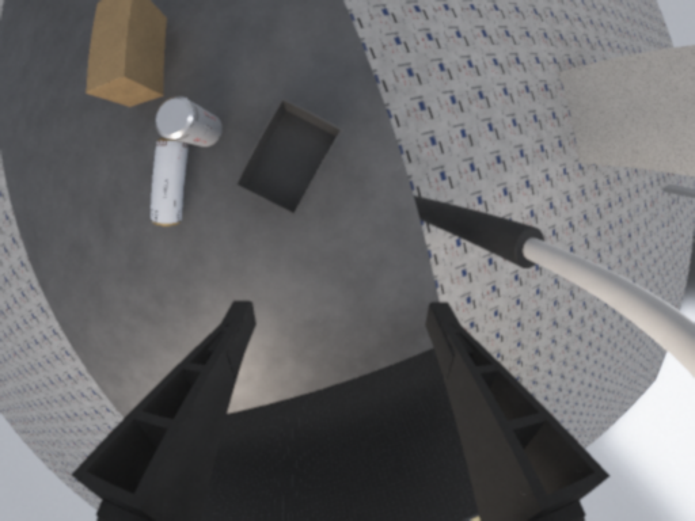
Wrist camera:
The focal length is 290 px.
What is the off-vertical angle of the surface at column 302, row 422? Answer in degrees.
0
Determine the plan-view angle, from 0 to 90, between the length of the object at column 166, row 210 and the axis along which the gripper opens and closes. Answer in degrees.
81
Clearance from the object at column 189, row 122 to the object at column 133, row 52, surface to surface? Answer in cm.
9
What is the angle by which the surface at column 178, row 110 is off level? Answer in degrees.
0
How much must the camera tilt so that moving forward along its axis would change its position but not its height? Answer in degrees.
72
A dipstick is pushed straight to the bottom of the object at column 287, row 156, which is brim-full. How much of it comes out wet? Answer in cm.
7
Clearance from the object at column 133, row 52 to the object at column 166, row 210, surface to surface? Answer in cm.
8
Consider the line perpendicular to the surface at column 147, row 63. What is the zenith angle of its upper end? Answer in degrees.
90
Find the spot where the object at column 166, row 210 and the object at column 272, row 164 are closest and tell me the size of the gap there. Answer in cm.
10
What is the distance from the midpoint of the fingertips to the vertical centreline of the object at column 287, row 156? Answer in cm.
10
